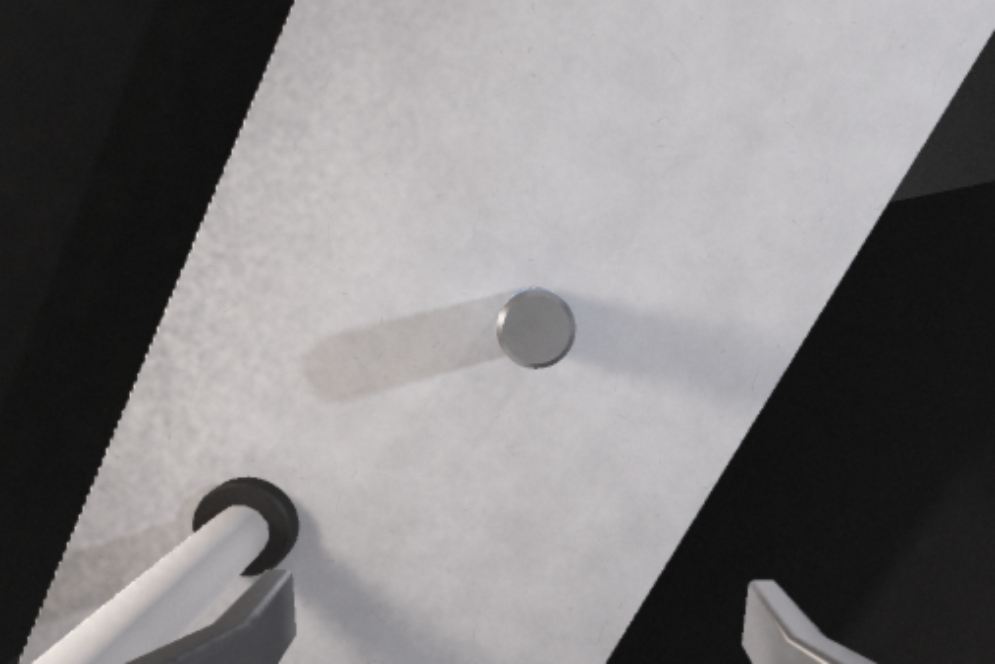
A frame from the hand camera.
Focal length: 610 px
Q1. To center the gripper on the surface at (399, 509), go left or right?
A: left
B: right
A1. A: left

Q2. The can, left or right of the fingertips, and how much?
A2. right by 0.7 cm

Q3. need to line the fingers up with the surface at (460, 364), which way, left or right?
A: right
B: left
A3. B: left

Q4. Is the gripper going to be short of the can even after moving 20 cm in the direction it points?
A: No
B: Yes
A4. B: Yes

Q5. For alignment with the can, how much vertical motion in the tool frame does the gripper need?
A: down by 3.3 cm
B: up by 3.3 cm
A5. B: up by 3.3 cm

